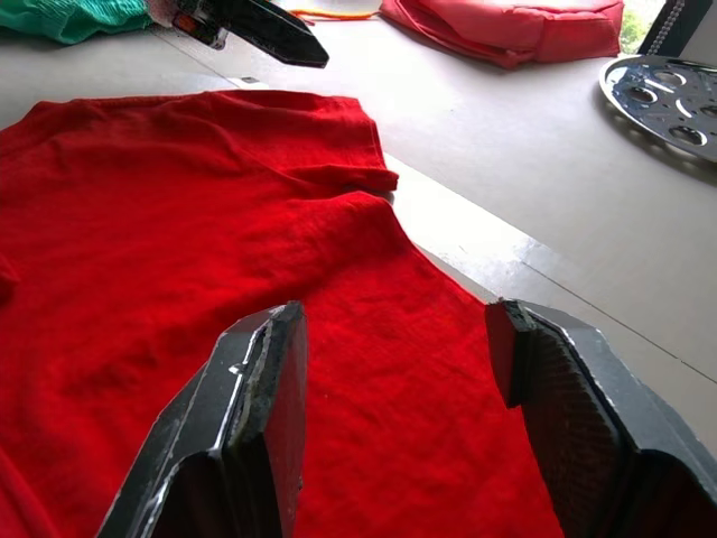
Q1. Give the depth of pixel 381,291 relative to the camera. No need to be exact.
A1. 21 cm

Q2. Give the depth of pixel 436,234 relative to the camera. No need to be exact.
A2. 26 cm

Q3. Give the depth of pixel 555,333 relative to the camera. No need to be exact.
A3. 7 cm

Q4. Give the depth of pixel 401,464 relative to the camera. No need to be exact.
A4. 16 cm

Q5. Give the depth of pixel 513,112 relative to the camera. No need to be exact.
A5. 37 cm

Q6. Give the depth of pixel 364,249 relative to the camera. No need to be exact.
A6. 23 cm

